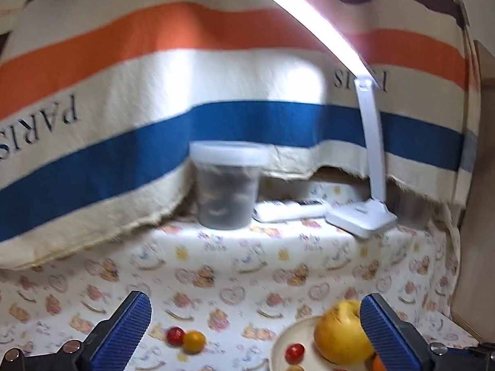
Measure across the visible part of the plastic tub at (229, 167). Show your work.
True size ≈ 8.0 cm
Opposite edges: (196, 185), (258, 185)
Apparent size = 258 − 196 = 62 px
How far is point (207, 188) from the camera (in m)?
0.306
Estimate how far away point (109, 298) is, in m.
0.301
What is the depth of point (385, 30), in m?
0.257
